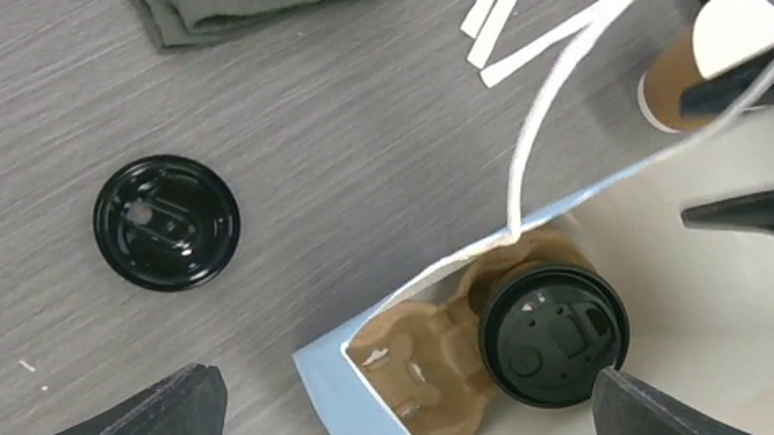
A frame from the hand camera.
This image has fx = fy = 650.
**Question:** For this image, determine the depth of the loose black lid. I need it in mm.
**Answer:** 427 mm

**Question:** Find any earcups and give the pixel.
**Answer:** I don't see the earcups anywhere in the frame.

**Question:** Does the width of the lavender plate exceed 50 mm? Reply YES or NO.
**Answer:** I'd need a view that shows the lavender plate, and this one doesn't.

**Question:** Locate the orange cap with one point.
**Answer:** No orange cap in view, so I can't say.

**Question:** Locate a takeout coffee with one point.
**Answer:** (555, 332)

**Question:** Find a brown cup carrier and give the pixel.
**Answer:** (418, 378)

